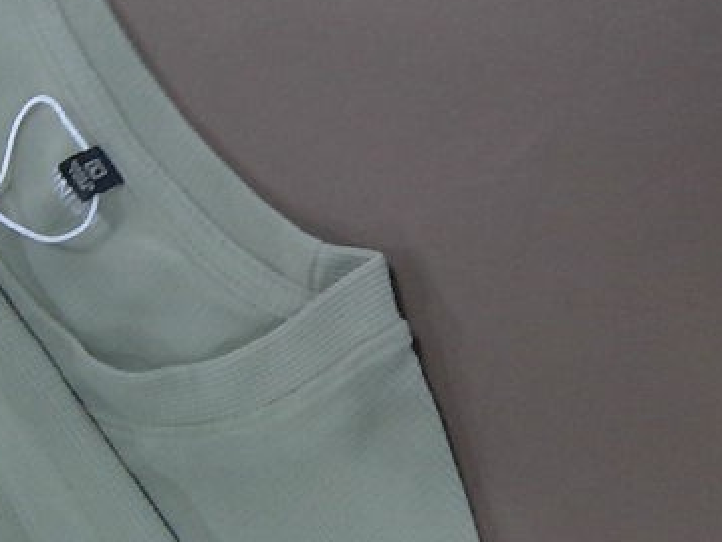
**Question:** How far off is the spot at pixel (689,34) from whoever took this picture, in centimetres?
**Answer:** Approximately 22.8 centimetres.

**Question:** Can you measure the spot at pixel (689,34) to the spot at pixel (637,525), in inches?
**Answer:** Approximately 5.0 inches.

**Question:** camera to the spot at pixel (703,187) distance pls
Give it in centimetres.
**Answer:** Approximately 23.1 centimetres.

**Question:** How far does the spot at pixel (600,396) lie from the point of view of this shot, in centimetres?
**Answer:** Approximately 24.3 centimetres.

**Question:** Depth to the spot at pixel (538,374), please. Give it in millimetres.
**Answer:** Approximately 247 millimetres.

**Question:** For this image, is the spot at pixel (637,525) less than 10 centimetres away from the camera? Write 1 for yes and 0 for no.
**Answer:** 0

